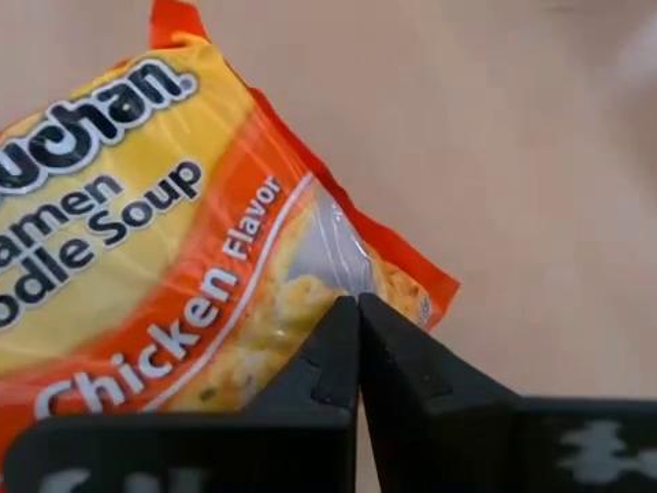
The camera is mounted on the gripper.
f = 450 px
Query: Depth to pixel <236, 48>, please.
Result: approx. 15.8 cm
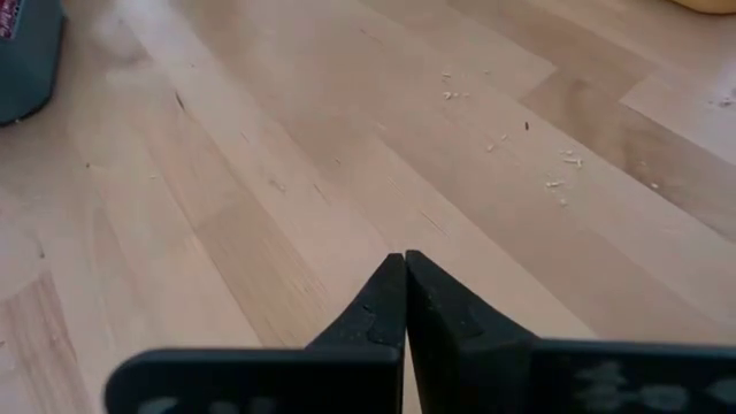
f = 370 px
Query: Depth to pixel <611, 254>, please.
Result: approx. 20.8 cm
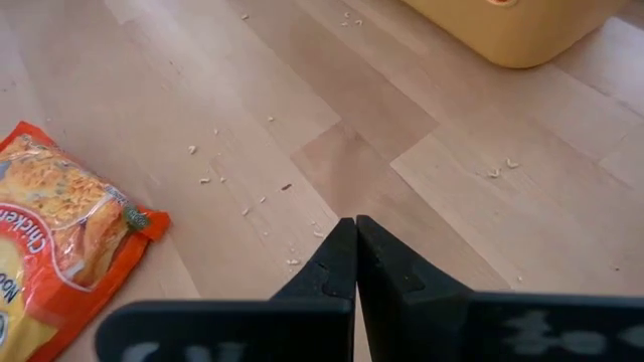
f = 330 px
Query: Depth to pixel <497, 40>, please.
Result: approx. 21.4 cm
